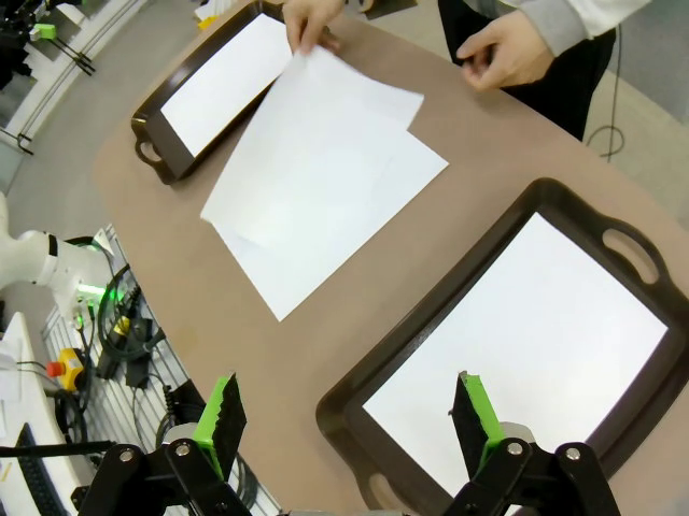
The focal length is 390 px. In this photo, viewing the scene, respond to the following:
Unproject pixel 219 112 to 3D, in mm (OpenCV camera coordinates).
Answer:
(-231, -282, 631)

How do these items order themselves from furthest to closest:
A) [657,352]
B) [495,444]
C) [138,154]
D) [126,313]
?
1. [126,313]
2. [138,154]
3. [657,352]
4. [495,444]

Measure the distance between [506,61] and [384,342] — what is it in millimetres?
353

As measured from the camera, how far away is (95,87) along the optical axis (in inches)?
107.35

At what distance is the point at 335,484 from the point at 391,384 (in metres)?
0.141

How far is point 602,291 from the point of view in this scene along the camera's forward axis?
36.5 centimetres

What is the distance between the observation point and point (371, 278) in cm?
46.3

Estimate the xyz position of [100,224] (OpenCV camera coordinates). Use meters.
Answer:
(-1.559, -0.285, 2.090)

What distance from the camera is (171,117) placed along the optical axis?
677mm

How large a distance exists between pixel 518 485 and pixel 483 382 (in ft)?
1.082

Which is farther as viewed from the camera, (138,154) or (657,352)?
(138,154)

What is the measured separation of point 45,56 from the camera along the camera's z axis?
257.8cm

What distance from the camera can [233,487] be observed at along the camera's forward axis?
598 mm

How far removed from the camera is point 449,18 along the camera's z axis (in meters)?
0.592

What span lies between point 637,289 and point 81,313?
40.96 inches

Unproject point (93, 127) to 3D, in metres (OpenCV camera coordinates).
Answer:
(-2.049, -1.142, 2.494)

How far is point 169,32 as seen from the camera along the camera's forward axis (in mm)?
2510

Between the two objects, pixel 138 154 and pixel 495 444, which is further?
pixel 138 154

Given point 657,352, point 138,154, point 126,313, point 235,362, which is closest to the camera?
point 657,352

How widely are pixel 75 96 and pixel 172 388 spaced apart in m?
3.727

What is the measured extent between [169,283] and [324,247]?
0.268m

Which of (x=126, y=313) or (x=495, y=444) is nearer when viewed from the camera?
(x=495, y=444)

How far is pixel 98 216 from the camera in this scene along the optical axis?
2117 mm
